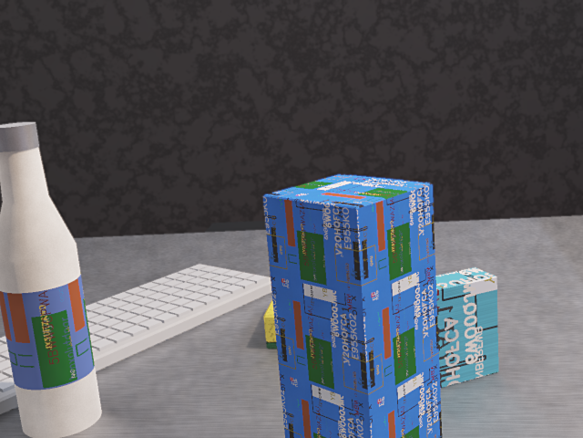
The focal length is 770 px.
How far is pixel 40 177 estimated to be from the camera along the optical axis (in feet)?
1.815

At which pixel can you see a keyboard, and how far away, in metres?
(115, 337), 0.718 metres

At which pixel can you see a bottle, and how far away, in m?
[41,296], 0.549 m

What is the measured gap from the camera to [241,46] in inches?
113.47

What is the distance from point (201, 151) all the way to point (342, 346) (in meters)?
2.574

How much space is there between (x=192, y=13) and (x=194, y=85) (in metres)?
0.262

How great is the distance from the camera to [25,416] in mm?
577

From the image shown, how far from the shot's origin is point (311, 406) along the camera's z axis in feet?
1.484

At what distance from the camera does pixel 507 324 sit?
714 mm

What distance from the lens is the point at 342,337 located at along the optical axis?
1.380 ft

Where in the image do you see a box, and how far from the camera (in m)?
[466, 326], 0.597 m

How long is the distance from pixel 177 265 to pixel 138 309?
210 mm

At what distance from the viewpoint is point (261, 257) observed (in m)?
0.995

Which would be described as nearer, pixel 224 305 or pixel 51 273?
pixel 51 273

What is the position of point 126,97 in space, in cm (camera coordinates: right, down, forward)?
(-61.6, -45.3, 286.2)

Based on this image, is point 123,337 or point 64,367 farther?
point 123,337

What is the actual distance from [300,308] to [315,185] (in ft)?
0.241

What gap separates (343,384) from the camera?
0.428m

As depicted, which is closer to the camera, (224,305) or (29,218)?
(29,218)

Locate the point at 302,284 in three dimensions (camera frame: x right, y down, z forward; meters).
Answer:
(0.006, 0.037, 0.434)
